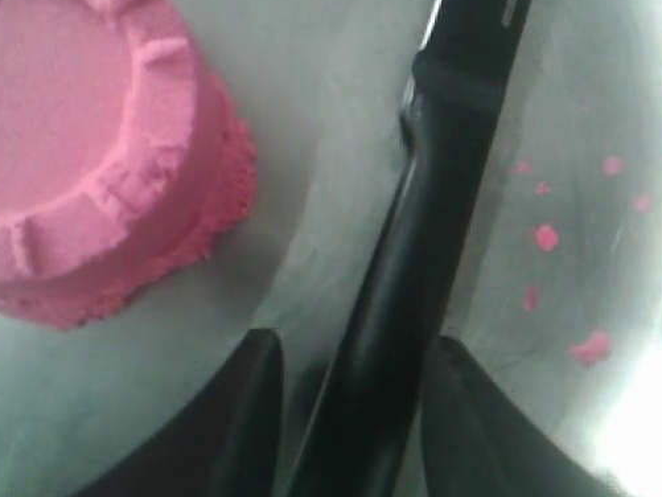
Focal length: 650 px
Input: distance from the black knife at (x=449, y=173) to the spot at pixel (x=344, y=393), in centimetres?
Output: 4.8 cm
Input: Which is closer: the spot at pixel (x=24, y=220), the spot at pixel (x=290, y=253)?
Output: the spot at pixel (x=24, y=220)
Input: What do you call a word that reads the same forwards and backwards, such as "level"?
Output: It is called a palindrome.
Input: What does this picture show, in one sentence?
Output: A long black object, possibly a knife or its handle, lies on a grey surface between two dark gripper fingers, with a molded pink lump that looks like play sand on the left and pink crumbs on the right.
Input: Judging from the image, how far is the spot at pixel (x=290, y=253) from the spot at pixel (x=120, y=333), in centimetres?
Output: 3.7 cm
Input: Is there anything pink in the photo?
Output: Yes, there is something pink in the photo.
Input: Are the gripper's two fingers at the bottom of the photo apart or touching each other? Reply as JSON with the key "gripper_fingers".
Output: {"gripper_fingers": "apart"}
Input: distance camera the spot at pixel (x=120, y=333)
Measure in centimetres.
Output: 13.4 cm
